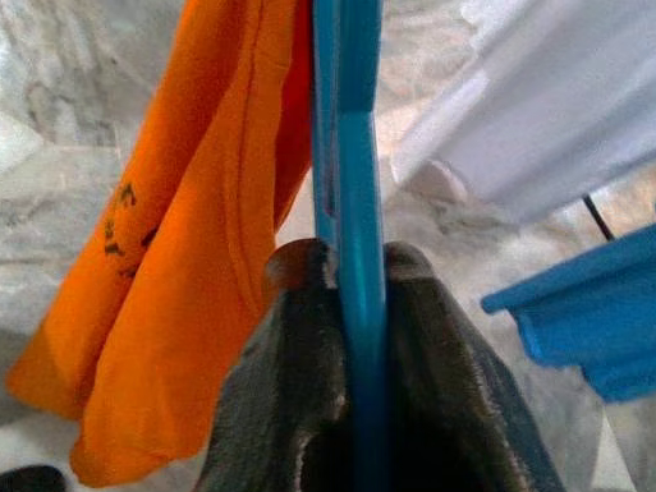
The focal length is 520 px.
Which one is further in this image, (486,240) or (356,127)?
(486,240)

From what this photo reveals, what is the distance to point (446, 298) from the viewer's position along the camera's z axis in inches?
2.81

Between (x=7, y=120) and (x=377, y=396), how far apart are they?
0.870m

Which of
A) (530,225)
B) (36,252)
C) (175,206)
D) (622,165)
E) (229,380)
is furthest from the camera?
(530,225)

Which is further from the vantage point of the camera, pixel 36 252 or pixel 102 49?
pixel 102 49

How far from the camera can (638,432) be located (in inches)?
37.64

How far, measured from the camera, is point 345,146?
0.262 ft

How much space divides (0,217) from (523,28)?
0.739 m

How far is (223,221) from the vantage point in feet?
0.609

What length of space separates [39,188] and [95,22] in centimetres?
34.6

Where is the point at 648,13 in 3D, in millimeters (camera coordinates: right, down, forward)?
(385, -279, 632)

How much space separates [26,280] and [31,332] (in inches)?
2.87

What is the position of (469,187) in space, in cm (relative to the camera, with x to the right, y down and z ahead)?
(27.9, -11.5, 102.7)

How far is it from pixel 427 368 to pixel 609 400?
40.88 inches

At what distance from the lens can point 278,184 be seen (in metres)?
0.172

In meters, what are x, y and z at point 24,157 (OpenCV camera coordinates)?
(-0.441, -0.128, 0.746)

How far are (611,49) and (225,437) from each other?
0.779 meters

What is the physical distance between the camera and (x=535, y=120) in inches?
32.16

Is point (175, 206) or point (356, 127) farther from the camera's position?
point (175, 206)

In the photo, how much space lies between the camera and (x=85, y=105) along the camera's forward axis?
819mm

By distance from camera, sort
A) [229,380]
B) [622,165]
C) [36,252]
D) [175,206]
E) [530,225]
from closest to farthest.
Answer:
[229,380]
[175,206]
[36,252]
[622,165]
[530,225]

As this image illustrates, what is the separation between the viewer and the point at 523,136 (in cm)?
85.1

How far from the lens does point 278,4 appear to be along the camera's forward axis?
0.139m
